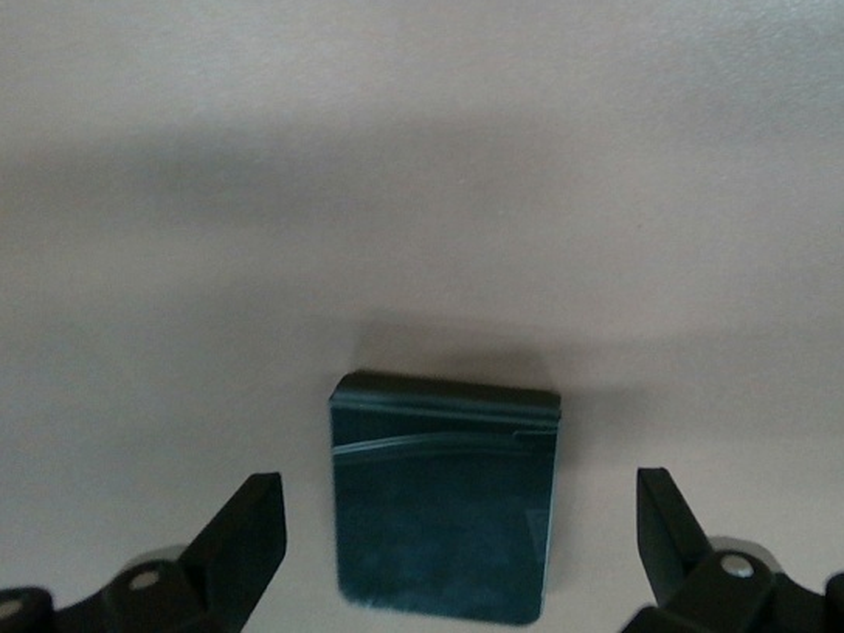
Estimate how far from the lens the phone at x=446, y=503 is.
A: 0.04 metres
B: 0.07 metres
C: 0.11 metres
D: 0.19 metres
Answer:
D
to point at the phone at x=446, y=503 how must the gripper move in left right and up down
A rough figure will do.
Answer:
left 0.01 metres and down 0.02 metres
